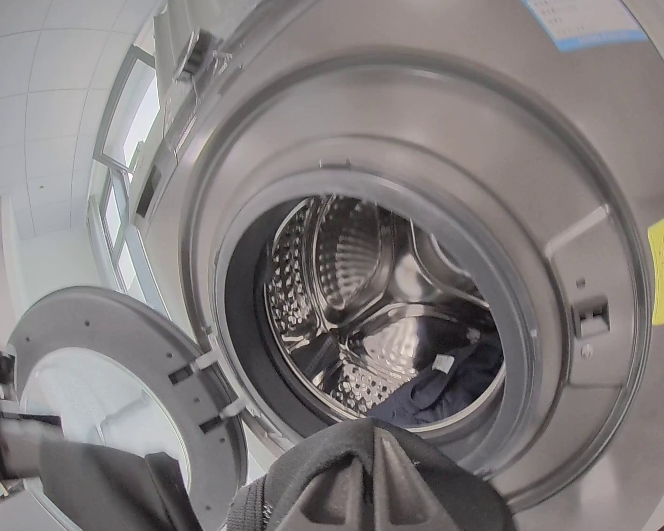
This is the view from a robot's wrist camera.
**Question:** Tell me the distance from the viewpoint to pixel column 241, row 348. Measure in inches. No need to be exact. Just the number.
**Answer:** 12

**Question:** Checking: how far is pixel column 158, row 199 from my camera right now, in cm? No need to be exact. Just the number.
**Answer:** 29

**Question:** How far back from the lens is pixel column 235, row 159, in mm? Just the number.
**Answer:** 211

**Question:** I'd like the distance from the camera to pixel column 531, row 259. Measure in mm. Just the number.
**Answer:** 103

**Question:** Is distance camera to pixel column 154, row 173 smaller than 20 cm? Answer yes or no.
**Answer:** no

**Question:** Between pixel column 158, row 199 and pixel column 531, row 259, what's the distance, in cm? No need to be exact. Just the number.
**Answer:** 39

